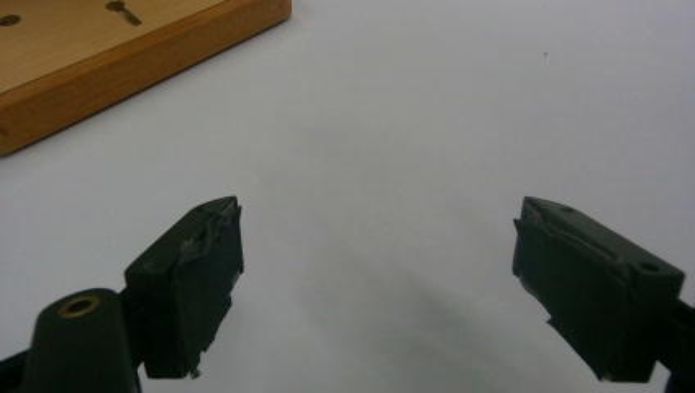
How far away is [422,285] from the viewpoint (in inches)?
5.15

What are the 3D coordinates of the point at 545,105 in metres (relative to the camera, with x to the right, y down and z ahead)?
(0.105, -0.049, 0.187)

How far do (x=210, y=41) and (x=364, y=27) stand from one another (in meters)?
0.091

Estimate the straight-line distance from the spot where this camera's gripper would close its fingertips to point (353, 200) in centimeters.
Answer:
3.7

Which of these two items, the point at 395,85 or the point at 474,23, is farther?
the point at 474,23

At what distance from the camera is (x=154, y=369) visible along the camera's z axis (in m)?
0.067

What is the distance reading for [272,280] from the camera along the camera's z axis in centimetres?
12.9

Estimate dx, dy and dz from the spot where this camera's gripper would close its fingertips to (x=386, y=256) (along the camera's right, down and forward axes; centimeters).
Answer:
(0.6, 1.4, 2.4)

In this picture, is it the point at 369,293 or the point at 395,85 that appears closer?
the point at 369,293

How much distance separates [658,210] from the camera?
15.6 cm

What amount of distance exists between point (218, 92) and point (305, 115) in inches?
1.85

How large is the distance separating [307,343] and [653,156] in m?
0.185

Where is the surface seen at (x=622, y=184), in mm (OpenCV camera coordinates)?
(127, -6, 162)

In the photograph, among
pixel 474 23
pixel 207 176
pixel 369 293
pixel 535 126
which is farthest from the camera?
pixel 474 23

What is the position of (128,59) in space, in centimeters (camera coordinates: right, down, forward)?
(-9.9, -6.3, 16.1)

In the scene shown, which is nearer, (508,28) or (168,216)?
(168,216)

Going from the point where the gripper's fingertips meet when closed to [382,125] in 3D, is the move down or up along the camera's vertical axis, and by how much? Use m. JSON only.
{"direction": "up", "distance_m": 0.043}

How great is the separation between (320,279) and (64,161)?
0.123 metres

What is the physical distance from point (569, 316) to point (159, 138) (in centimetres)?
16.7

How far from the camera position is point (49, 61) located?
0.153 meters

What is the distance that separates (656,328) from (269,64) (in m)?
0.188

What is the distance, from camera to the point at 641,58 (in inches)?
8.53

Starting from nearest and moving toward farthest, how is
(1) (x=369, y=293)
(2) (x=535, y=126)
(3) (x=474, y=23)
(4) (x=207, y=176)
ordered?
(1) (x=369, y=293), (4) (x=207, y=176), (2) (x=535, y=126), (3) (x=474, y=23)

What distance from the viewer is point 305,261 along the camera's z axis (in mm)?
134

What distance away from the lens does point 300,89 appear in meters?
0.183

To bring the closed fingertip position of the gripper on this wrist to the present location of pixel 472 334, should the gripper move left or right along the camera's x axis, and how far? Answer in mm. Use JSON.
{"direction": "right", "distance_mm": 35}

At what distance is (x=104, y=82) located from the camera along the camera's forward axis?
16.0cm
